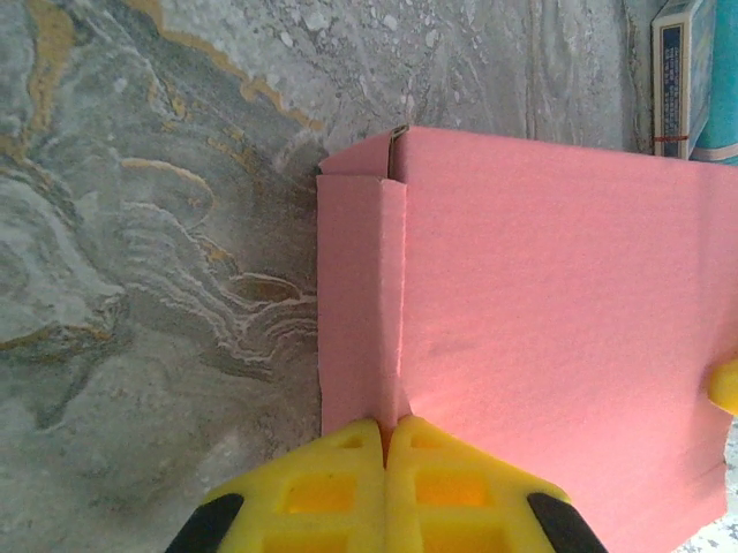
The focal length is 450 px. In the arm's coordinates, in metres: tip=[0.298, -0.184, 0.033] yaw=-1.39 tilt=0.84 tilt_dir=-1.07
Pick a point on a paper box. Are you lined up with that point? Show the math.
Paper box: pixel (526, 294)
Going straight down, the gripper lands at: (319, 414)
Error right in the image ≈ 0.039 m
Error up in the image ≈ 0.026 m
Image right, in the arm's axes = (cos(yaw), sin(yaw)) = (cos(-1.39), sin(-1.39)) = (0.180, -0.984)
Image up, in the arm's axes = (-sin(yaw), cos(yaw)) = (0.984, 0.180)
Move = error right × image right + error up × image up = 0.039 × (0.180, -0.984) + 0.026 × (0.984, 0.180) = (0.033, -0.034) m
New position = tip + move = (0.298, -0.184) + (0.033, -0.034) = (0.331, -0.218) m
Distance to move = √(0.033² + (-0.034)²) = 0.047 m
Lined up (within 0.02 m)? 0.047 ≥ 0.02, so no
